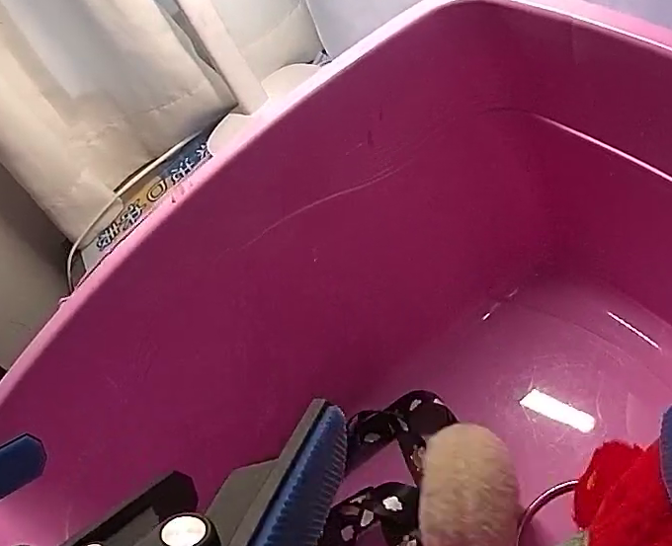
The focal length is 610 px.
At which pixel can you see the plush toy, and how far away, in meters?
(464, 498), 0.247 meters

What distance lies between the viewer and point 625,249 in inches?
11.25

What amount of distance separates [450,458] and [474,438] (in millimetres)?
15

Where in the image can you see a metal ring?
[533,510]

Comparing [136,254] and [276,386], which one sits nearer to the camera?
[136,254]

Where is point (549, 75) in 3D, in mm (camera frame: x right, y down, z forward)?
(91, -88, 248)

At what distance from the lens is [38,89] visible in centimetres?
57.6

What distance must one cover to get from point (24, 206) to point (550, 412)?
0.60 m

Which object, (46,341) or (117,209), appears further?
(117,209)

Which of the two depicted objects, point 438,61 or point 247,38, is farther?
point 247,38

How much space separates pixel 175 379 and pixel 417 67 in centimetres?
18.6

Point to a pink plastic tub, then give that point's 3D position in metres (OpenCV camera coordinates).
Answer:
(353, 242), at (0.008, -0.015, 0.303)

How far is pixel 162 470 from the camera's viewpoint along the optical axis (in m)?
0.31

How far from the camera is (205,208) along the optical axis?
0.26m

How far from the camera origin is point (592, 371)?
312 millimetres

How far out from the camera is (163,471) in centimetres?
30.6

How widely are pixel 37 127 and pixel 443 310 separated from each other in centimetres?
44.9

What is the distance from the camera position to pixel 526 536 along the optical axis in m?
0.28

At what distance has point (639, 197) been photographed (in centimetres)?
24.9

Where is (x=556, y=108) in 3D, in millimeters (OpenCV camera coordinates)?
(98, -76, 259)
